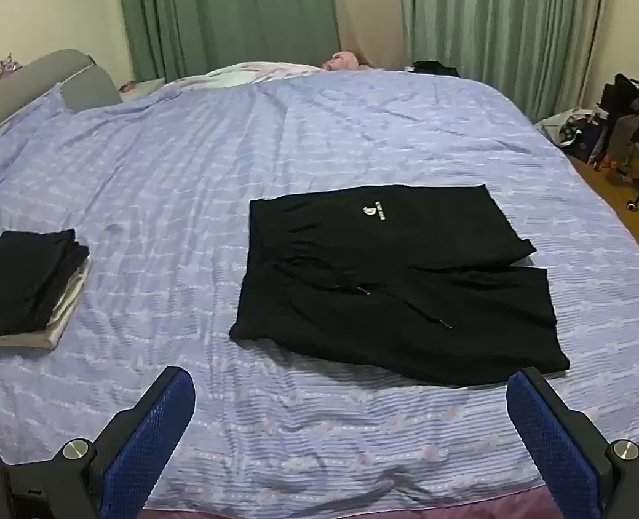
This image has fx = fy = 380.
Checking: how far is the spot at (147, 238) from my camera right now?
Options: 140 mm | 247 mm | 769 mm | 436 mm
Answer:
769 mm
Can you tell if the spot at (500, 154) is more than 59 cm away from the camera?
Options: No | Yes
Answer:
Yes
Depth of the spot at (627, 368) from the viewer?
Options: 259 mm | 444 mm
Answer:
444 mm
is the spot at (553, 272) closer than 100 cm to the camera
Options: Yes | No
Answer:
Yes
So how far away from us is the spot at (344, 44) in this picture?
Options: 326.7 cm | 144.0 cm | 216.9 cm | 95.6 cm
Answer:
216.9 cm
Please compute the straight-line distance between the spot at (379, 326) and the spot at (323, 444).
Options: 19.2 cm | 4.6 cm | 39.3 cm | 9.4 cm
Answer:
19.2 cm
